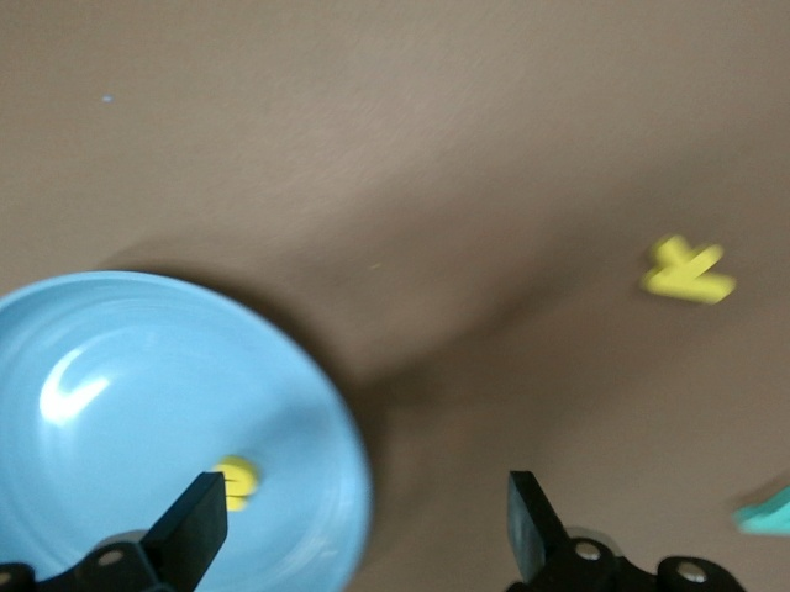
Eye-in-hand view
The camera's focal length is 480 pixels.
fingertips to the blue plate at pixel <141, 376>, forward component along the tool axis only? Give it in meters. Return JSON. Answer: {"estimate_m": 0.057}
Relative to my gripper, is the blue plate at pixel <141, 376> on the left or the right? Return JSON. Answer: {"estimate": "left"}
